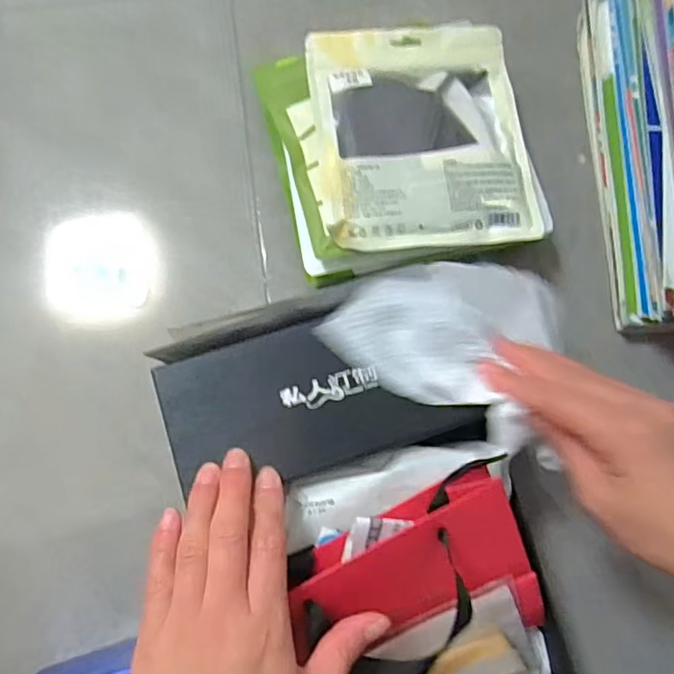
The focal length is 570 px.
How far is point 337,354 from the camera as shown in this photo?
1.065 ft

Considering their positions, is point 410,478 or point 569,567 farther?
point 569,567

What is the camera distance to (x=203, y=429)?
0.320 metres

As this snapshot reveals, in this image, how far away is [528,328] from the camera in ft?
1.169

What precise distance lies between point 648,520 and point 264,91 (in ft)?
1.353

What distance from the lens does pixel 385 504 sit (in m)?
0.330

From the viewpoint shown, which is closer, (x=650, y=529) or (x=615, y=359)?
(x=650, y=529)

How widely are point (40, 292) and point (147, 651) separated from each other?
0.301m

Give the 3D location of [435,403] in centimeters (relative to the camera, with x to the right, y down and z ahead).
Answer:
(5.5, 3.7, 31.9)

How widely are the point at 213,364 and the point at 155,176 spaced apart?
230 millimetres

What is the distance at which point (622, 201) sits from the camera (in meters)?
0.452

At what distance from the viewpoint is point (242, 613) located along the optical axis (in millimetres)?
263

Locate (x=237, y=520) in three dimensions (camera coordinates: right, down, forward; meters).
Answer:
(-0.050, 0.091, 0.282)

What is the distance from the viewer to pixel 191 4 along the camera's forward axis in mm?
515

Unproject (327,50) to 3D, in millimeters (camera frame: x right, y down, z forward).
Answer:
(-8, -222, 439)

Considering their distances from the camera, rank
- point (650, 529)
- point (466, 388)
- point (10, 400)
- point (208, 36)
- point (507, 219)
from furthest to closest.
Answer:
point (208, 36), point (10, 400), point (507, 219), point (466, 388), point (650, 529)

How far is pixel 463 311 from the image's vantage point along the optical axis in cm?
32.4

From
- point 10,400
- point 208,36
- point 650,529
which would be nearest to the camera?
point 650,529

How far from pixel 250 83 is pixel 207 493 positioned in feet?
1.200

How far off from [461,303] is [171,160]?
29.6 centimetres

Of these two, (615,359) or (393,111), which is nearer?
(393,111)

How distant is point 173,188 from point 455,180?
236mm

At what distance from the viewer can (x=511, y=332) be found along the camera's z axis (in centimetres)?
34.8
